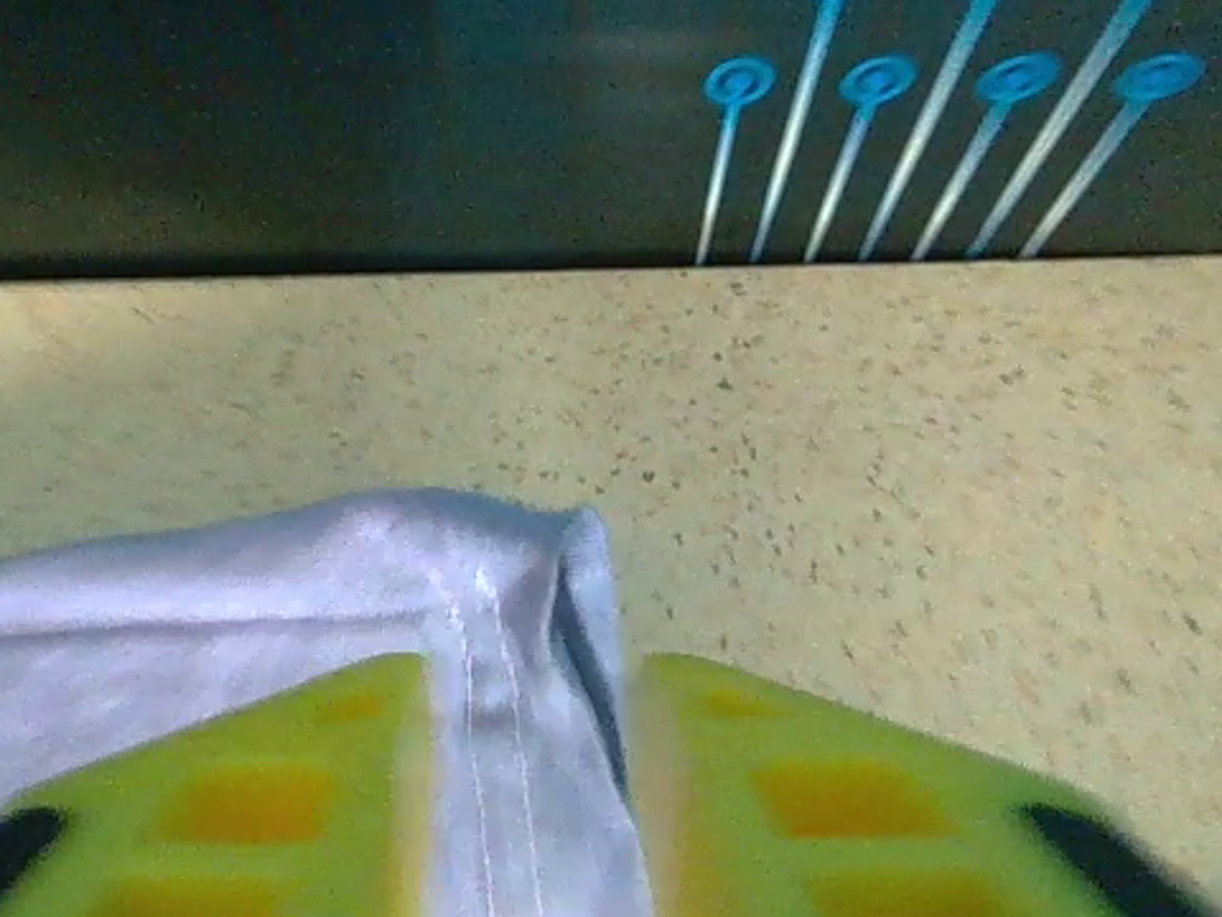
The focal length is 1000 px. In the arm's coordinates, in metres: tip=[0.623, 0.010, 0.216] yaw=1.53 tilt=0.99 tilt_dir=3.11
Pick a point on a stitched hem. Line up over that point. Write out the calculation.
Stitched hem: pixel (518, 734)
Going straight down, the gripper lands at: (549, 835)
Error right in the picture ≈ -0.008 m
Error up in the picture ≈ 0.024 m
Picture right, in the arm's axes = (cos(yaw), sin(yaw)) = (cos(1.53), sin(1.53)) = (0.041, 0.999)
Picture up, in the arm's axes = (-sin(yaw), cos(yaw)) = (-0.999, 0.041)
Move = error right × picture right + error up × picture up = -0.008 × (0.041, 0.999) + 0.024 × (-0.999, 0.041) = (-0.024, -0.007) m
Target = tip + move = (0.623, 0.010) + (-0.024, -0.007) = (0.599, 0.003) m
Length of the move = √((-0.024)² + (-0.007)²) = 0.025 m
Already lined up (within 0.02 m)? 0.025 ≥ 0.02, so no
